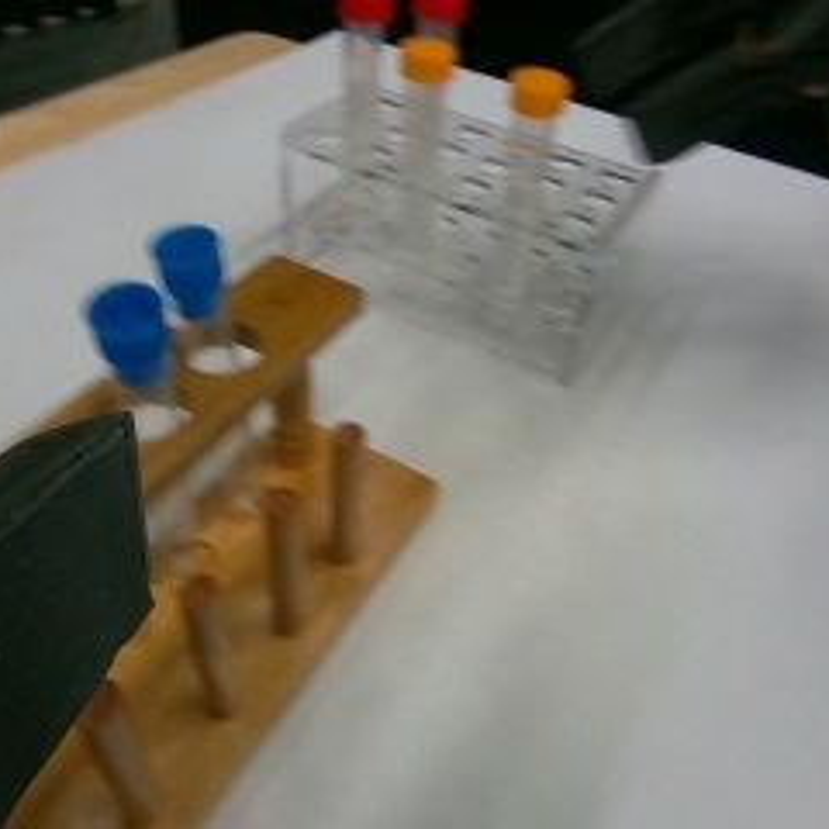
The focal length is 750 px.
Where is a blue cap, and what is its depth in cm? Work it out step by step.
Position in the image: (188, 246)
Edges: (179, 229), (215, 315)
Size in pixels = sqrt((215 - 179)^2 + (315 - 229)^2) = 93 px
Physical size ≈ 2.1 cm
Distance from the camera = focal length * physical size / size in pixels = 750 * 2.1 / 93 = 16.9 cm
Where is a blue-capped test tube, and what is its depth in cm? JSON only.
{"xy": [126, 305], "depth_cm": 15.7}
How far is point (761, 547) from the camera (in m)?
0.280
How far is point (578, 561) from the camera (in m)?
0.269
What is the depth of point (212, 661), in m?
0.179
